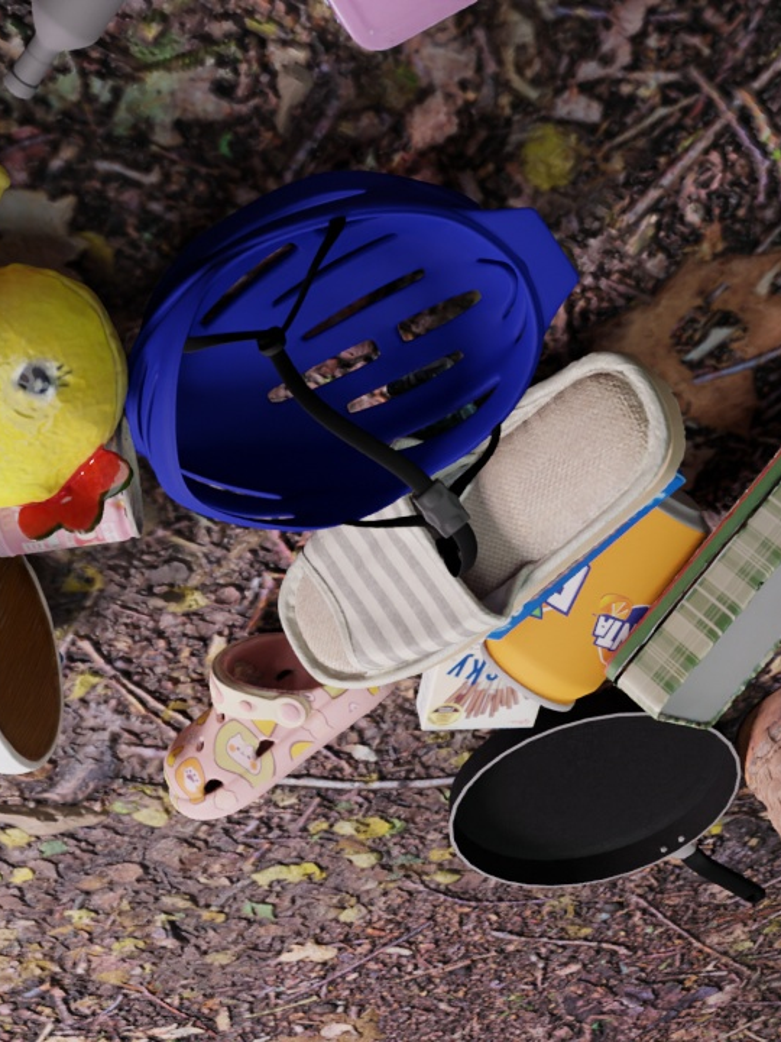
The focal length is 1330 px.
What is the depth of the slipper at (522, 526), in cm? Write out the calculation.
Edges: (295, 656), (675, 403)
Real size across the line of sight ≈ 24.6 cm
Apparent size = √((675 - 295)² + (656 - 403)²) = 457 px
Depth = focal length × real size / apparent size = 1330 × 24.6 / 457 = 71.6 cm
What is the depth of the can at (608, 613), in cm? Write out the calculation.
Edges: (513, 681), (708, 525)
Real size across the line of sight ≈ 14.7 cm
Apparent size = √((708 - 513)² + (681 - 525)²) = 250 px
Depth = focal length × real size / apparent size = 1330 × 14.7 / 250 = 78.2 cm
